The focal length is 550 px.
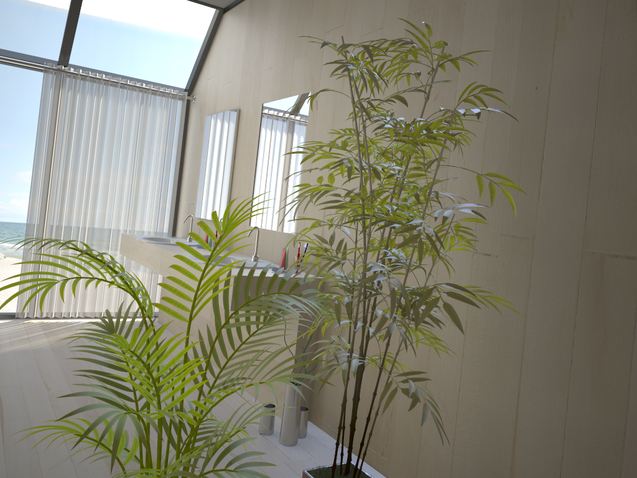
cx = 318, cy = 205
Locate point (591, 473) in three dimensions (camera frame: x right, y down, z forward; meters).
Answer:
(0.82, 0.81, 1.67)

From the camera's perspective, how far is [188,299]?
134 centimetres

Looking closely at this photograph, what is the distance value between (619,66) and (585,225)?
51cm

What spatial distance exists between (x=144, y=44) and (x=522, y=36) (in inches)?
551

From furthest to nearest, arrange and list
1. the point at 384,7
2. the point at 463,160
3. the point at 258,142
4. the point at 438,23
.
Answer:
the point at 258,142 > the point at 384,7 > the point at 438,23 > the point at 463,160

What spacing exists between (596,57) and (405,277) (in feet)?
3.10

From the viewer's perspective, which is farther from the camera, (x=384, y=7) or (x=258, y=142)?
(x=258, y=142)

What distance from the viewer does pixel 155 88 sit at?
4932mm

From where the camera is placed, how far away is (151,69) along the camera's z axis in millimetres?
14534

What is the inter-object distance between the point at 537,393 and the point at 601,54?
44.4 inches

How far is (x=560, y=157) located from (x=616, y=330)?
582 millimetres

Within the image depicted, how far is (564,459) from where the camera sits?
174cm

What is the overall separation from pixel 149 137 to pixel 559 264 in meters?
3.95

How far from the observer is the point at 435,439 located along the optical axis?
221 cm

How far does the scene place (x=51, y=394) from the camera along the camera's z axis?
296 centimetres

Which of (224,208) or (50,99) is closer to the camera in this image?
(224,208)

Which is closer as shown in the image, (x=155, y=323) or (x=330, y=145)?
(x=330, y=145)

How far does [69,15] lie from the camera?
4309 millimetres

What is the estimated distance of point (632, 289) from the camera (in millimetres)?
1618

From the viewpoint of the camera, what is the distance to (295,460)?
8.15 feet

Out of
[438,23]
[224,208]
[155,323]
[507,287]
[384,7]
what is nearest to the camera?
[507,287]

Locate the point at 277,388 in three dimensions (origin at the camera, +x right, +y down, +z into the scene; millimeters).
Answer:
(-228, 1004, 3037)

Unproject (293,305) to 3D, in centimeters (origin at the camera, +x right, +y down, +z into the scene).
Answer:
(-13, 52, 289)
